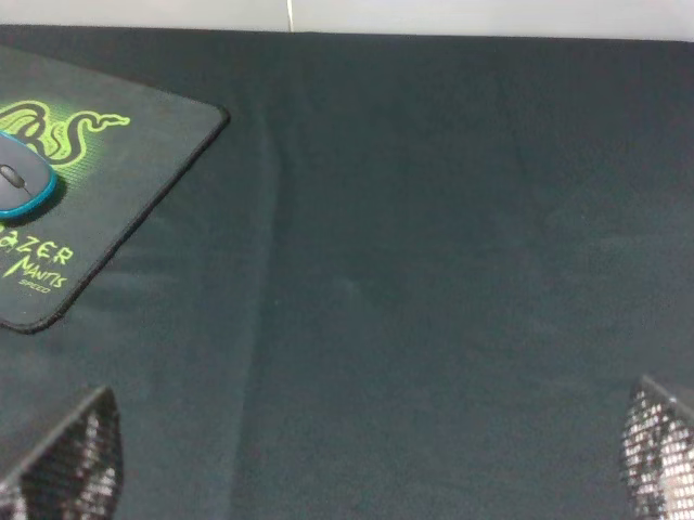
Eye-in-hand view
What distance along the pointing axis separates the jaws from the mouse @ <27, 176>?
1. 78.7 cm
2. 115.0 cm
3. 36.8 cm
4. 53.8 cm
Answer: 3.
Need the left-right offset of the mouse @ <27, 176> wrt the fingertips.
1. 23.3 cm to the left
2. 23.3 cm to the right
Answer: 1.
